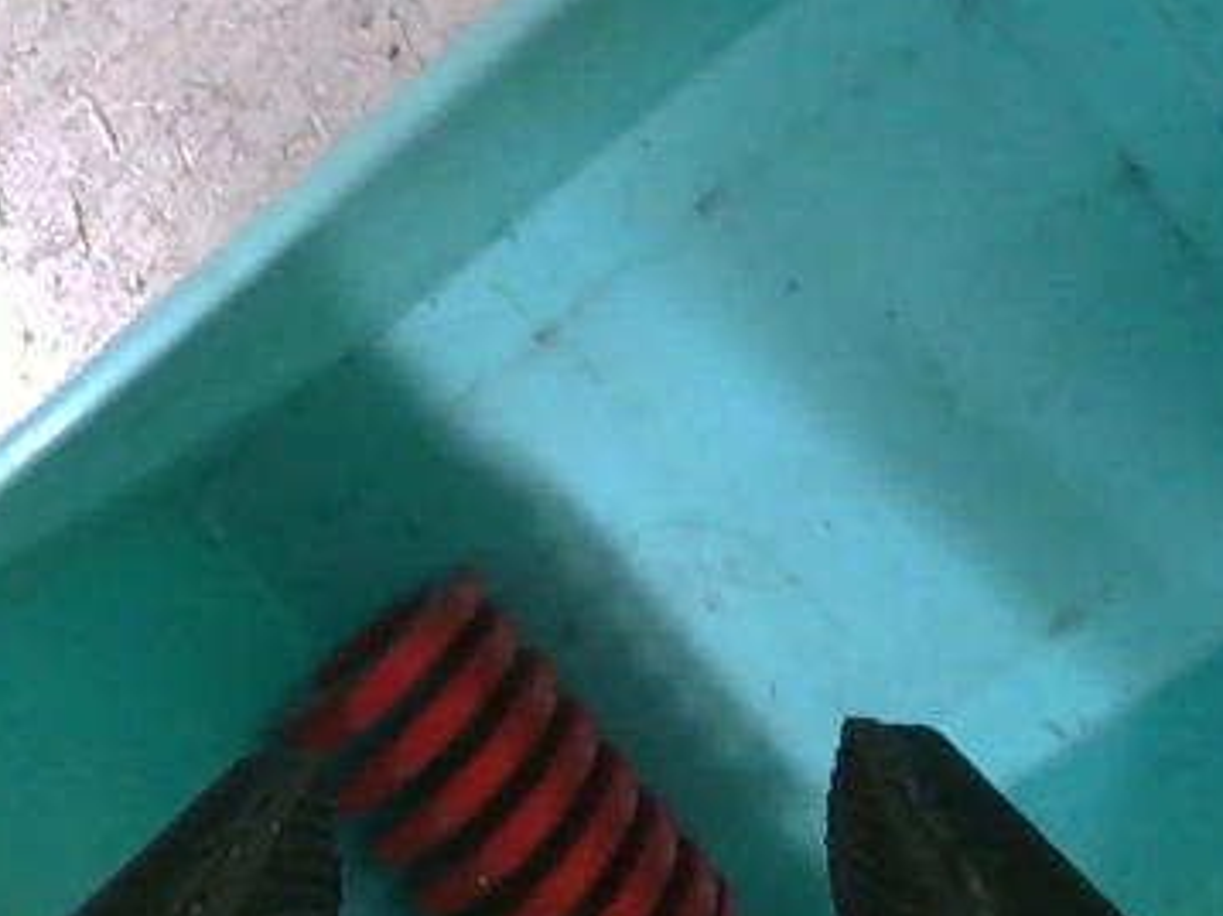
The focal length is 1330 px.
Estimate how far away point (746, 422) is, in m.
0.157
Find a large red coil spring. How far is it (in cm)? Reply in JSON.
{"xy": [510, 818], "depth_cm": 14.1}
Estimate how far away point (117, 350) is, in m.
0.094
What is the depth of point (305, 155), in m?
0.158
